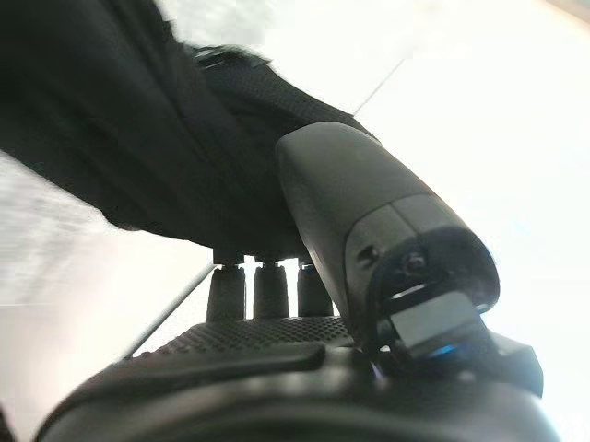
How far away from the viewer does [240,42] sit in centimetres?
113.6

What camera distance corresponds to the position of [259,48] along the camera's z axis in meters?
1.228

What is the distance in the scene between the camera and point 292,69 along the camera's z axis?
1481 mm

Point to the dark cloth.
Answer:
(139, 121)
